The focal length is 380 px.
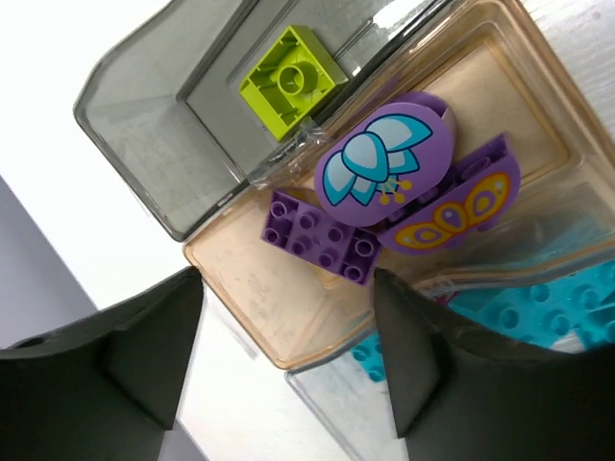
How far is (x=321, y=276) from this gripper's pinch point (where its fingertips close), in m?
0.09

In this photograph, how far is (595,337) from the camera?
160mm

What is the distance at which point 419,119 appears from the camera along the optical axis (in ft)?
0.46

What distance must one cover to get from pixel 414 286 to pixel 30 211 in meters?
0.36

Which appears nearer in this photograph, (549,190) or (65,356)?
(65,356)

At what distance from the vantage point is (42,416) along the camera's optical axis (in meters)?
0.06

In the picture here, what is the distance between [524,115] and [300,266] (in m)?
0.14

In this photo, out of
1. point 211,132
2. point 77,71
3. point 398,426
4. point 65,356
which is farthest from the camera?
point 77,71

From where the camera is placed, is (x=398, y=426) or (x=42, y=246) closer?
(x=398, y=426)

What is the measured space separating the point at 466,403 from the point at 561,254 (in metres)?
0.08

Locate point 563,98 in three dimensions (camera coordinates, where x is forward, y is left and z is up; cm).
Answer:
(9.9, -7.0, 3.6)

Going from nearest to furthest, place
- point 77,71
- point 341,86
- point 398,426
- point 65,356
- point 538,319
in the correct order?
point 65,356 → point 398,426 → point 538,319 → point 341,86 → point 77,71

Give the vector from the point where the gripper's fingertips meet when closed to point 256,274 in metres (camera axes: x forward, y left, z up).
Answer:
(0.057, 0.019, -0.005)

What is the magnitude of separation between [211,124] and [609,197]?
192mm

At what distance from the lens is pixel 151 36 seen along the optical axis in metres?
0.16

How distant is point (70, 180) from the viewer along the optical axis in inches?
12.02

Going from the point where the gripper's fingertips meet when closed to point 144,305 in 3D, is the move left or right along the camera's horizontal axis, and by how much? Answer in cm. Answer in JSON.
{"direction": "left", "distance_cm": 3.6}

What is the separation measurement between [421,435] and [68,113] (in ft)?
0.99

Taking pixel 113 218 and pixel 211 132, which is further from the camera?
pixel 113 218

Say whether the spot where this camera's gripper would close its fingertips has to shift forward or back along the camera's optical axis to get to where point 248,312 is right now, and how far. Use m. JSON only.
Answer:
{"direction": "forward", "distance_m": 0.042}

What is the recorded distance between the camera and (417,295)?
0.362ft

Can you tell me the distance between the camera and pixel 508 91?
155mm

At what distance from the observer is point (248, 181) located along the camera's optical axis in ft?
0.53

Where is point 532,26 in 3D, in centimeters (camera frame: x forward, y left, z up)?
(9.4, -5.9, 5.2)

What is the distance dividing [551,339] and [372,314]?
2.76 inches

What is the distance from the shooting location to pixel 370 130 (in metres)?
0.15

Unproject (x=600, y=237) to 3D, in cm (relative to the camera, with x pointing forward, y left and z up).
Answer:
(11.1, -8.9, -0.1)
